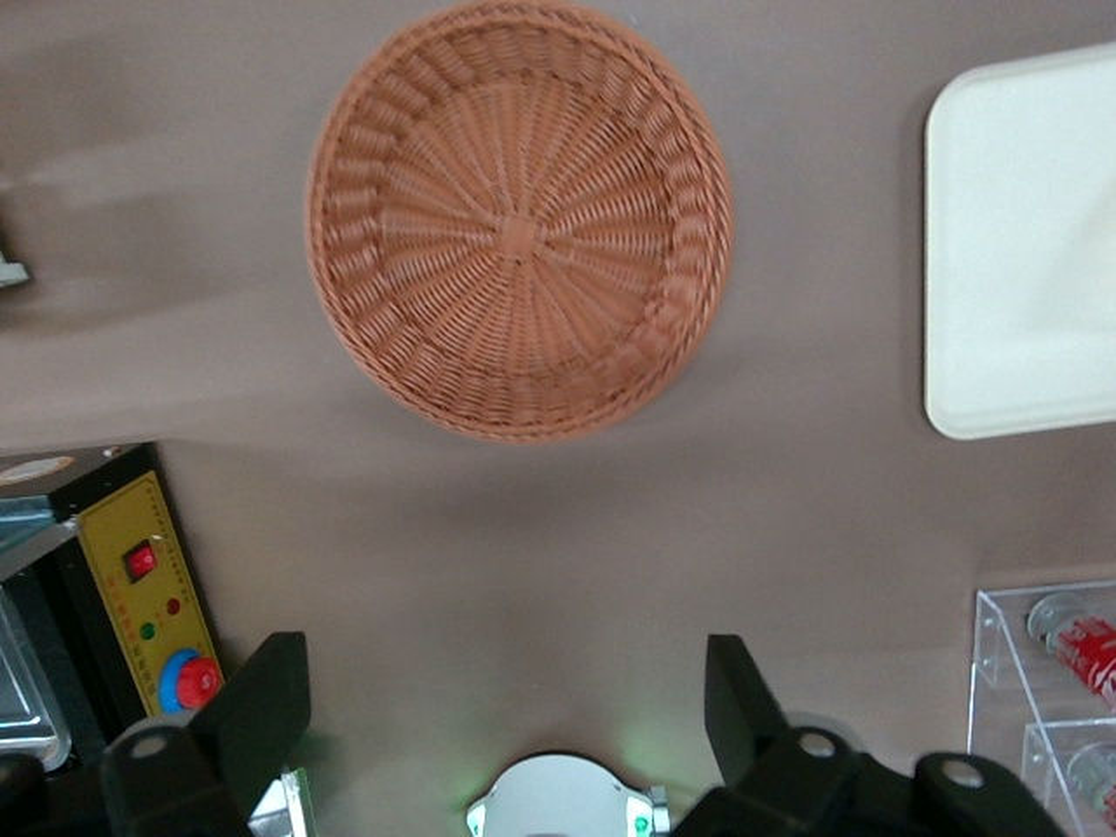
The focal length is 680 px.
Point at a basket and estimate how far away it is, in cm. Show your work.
Pixel: (520, 213)
Edges: (309, 207), (729, 235)
Span in pixels = √((729 − 309)² + (235 − 207)²) = 421 px
Physical span ≈ 28.5 cm
Distance from the camera = focal length × physical span / span in pixels = 680 × 28.5 / 421 = 46.0 cm
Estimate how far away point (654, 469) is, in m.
0.567
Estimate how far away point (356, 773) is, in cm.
68.9
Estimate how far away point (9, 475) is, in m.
0.527
